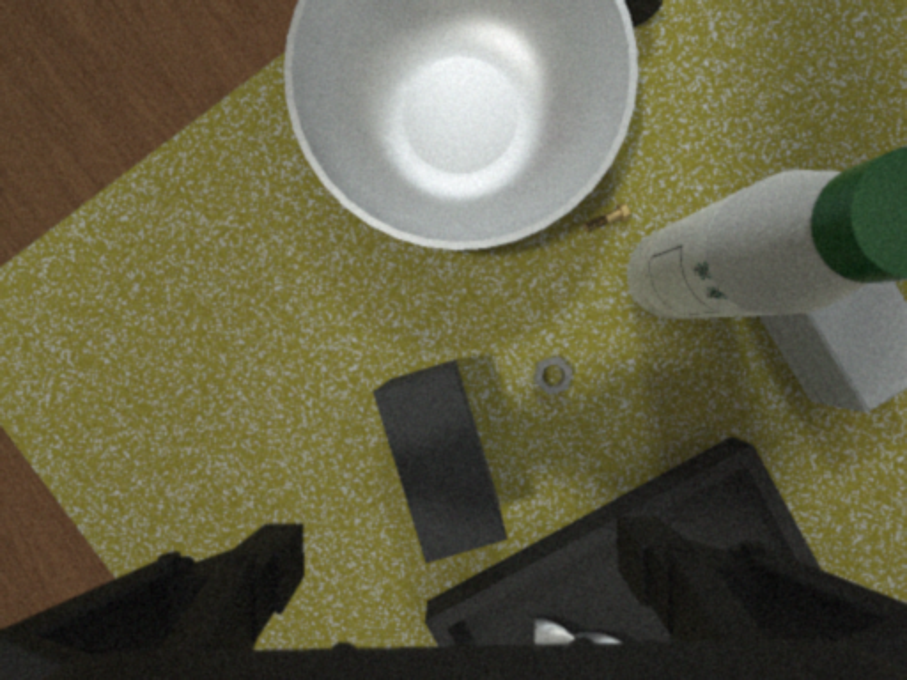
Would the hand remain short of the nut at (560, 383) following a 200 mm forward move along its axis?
No
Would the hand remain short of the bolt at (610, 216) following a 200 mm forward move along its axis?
No
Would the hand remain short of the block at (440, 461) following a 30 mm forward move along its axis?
Yes
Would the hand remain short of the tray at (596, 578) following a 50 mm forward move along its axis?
Yes
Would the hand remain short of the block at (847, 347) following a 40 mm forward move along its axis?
Yes
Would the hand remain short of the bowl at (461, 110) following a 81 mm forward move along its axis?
Yes
